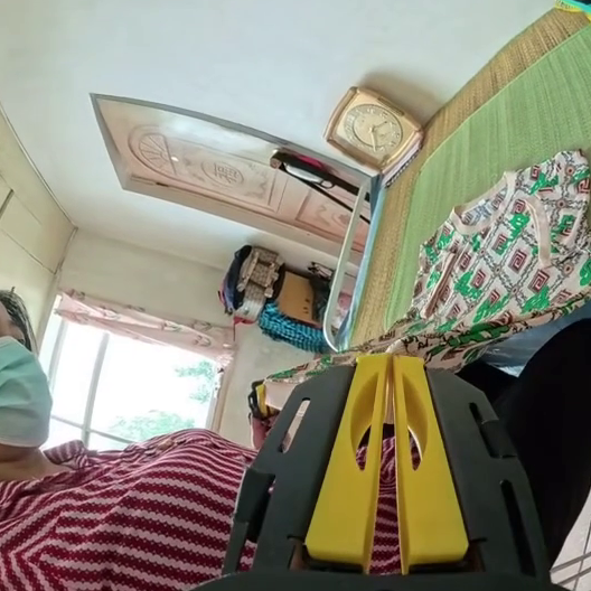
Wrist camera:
Q: What is the distance between the camera and the surface at (139, 146)? Use a full sentence.
A: The range from the camera to the surface at (139, 146) is 1.70 m.
Q: dist the surface at (446, 196) to the surface at (127, 255)? Use a full sentence.
A: The distance of the surface at (446, 196) from the surface at (127, 255) is about 2.82 m.
Q: I'm trying to figure out how much farther back the surface at (168, 271) is than the surface at (400, 135). Any idea? Use a full sentence.
A: Relative to the surface at (400, 135), the surface at (168, 271) is further back by 1.72 m.
Q: Check: the surface at (446, 196) nearer than 1.8 m to camera? True or false?
A: true
Q: Relative to the camera, is the surface at (289, 152) nearer than the surface at (292, 310)? True or false?
A: true
Q: From the camera, how far is the surface at (127, 255)? Use a full sentence.
A: The camera is separated from the surface at (127, 255) by 2.80 m.
Q: How far is the surface at (292, 310) from the surface at (168, 271)? Use a full sentence.
A: The direct distance between the surface at (292, 310) and the surface at (168, 271) works out to 1.25 m.
